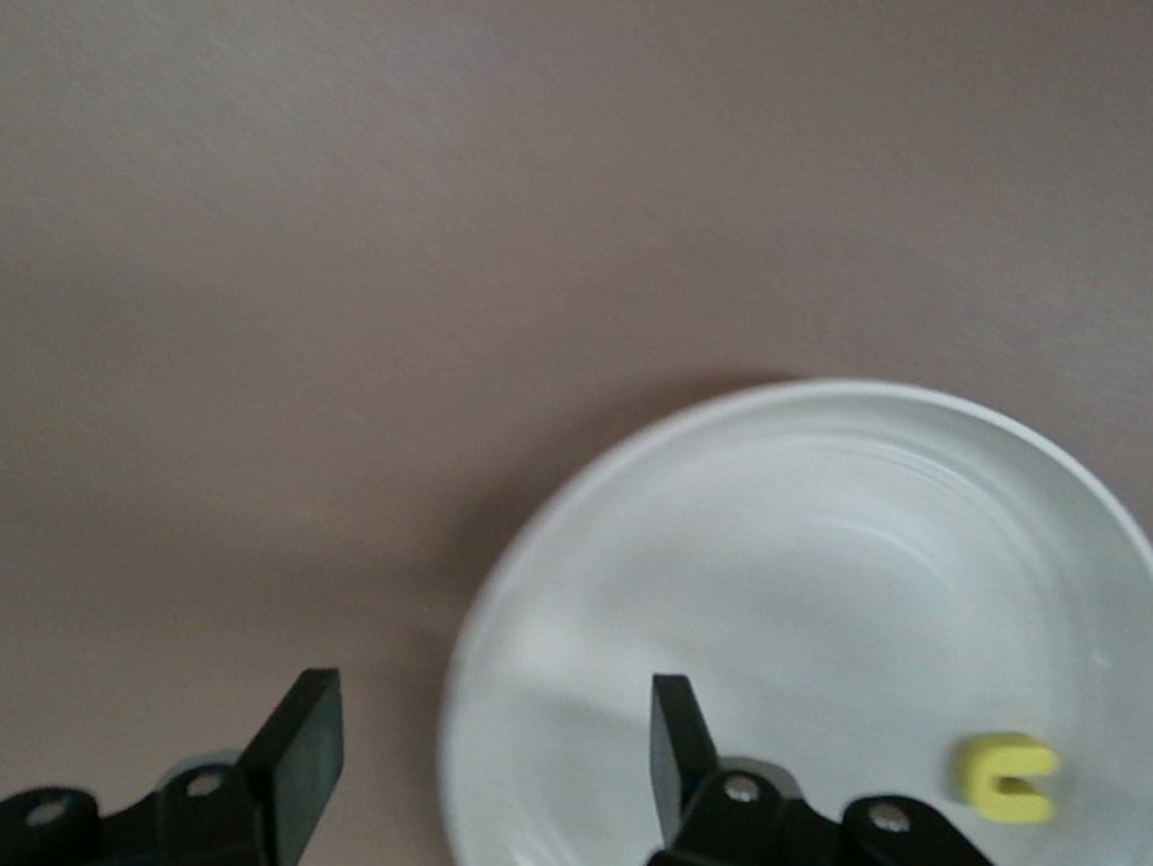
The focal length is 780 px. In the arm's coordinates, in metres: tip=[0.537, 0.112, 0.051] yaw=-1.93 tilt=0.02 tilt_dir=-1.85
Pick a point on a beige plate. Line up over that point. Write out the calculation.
Beige plate: at (808, 525)
Going straight down, the gripper lands at: (505, 638)
Error right in the image ≈ 0.084 m
Error up in the image ≈ 0.026 m
Image right, in the arm's axes = (cos(yaw), sin(yaw)) = (cos(-1.93), sin(-1.93)) = (-0.352, -0.936)
Image up, in the arm's axes = (-sin(yaw), cos(yaw)) = (0.936, -0.352)
Move = error right × image right + error up × image up = 0.084 × (-0.352, -0.936) + 0.026 × (0.936, -0.352) = (-0.005, -0.088) m
Target = tip + move = (0.537, 0.112) + (-0.005, -0.088) = (0.532, 0.024) m
Length of the move = √((-0.005)² + (-0.088)²) = 0.088 m
Lined up before moving (within 0.02 m)? 0.088 ≥ 0.02, so no
